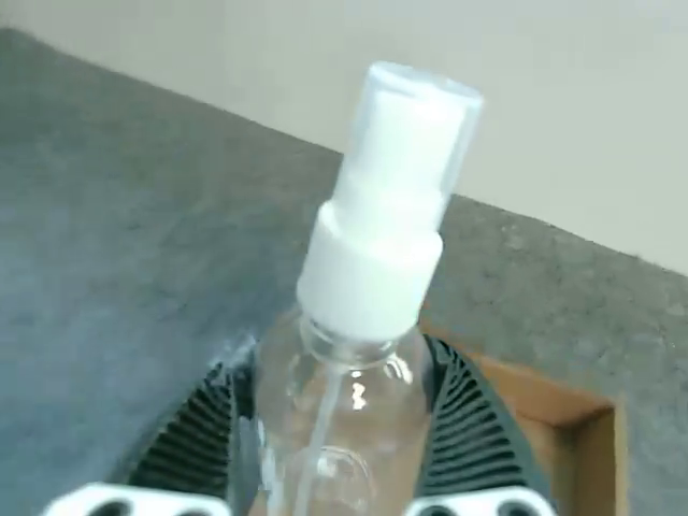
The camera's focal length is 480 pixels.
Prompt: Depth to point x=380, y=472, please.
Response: 0.112 metres.

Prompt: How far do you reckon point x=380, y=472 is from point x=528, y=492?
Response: 0.042 metres.

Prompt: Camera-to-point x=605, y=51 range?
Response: 0.292 metres.

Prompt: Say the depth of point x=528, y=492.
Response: 0.078 metres.

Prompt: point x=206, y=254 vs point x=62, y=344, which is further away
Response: Point x=206, y=254.

